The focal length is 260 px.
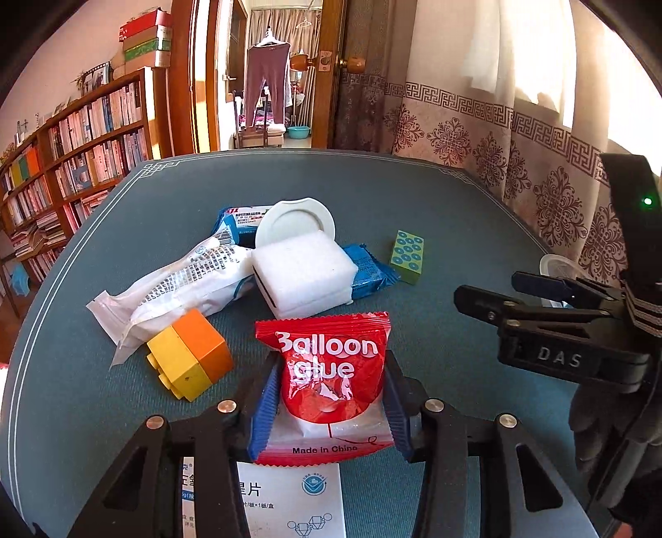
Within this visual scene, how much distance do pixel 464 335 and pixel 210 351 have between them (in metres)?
0.186

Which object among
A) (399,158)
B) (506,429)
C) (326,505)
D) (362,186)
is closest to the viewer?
(506,429)

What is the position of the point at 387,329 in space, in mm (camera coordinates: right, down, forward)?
(25, 18, 117)

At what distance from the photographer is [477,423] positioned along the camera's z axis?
6.8 centimetres

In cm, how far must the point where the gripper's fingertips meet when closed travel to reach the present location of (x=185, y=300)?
9.3

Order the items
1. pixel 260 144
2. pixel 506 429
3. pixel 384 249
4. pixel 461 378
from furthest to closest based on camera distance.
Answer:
pixel 260 144 → pixel 384 249 → pixel 461 378 → pixel 506 429

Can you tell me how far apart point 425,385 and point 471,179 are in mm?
557

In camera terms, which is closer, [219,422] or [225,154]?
[219,422]

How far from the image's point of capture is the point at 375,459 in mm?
120

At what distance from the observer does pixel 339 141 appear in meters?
0.796

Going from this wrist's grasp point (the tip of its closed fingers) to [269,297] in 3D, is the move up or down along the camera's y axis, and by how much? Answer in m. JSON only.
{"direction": "up", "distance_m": 0.031}

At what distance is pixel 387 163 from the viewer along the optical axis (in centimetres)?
45.9

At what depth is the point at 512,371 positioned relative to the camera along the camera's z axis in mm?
167

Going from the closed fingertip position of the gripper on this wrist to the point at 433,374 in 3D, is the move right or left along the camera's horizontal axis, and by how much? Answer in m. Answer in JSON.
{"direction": "right", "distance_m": 0.071}

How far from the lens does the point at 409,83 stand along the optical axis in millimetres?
479

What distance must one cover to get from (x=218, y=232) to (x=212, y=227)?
0.084m

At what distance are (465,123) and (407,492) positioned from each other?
0.736 metres

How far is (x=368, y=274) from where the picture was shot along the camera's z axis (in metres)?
0.192

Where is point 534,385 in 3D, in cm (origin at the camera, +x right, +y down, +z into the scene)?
(17.5, 8.2, 15.9)

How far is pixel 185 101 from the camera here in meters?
0.834

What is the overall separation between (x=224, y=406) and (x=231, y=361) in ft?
0.235

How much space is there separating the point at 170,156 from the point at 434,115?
1227mm

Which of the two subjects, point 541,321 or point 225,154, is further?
point 225,154

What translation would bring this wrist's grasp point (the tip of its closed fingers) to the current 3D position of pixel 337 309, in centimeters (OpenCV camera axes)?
(0.3, -2.1, 5.8)

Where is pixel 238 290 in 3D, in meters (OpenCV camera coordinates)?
(-0.063, -0.001, 0.163)

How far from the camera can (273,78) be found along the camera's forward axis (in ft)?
5.639

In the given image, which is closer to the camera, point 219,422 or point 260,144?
point 219,422
